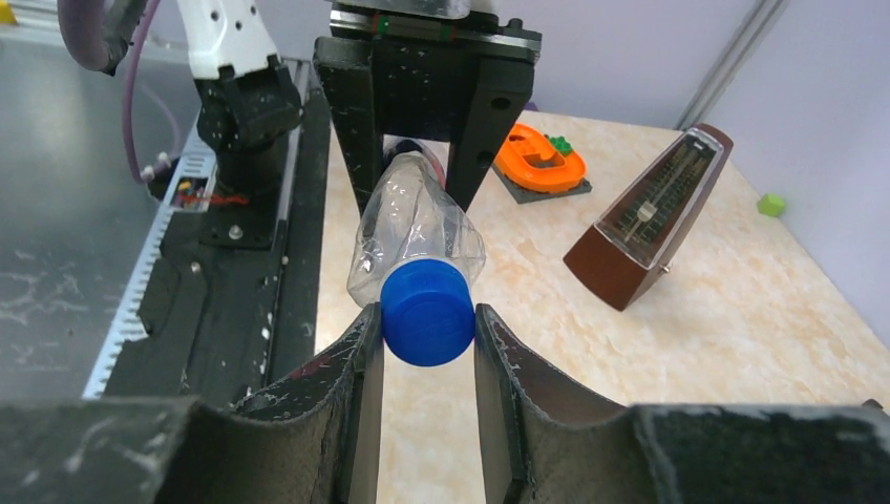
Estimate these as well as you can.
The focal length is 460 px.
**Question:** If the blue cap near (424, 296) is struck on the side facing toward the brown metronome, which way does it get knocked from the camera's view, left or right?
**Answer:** left

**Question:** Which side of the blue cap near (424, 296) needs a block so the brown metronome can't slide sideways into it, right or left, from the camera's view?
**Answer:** right

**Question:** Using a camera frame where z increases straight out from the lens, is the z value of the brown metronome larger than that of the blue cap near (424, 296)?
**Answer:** yes

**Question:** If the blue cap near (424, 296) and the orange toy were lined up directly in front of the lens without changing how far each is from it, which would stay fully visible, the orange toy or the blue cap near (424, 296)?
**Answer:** the blue cap

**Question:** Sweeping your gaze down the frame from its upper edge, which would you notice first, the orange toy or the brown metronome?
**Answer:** the orange toy

